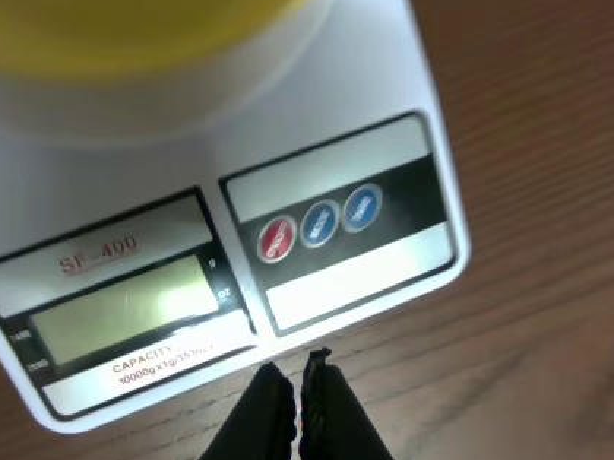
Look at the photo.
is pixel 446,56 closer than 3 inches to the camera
No
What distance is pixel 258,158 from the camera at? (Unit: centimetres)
14.2 centimetres
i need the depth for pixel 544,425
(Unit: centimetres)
19.9 centimetres
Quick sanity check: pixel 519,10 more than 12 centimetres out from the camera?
Yes
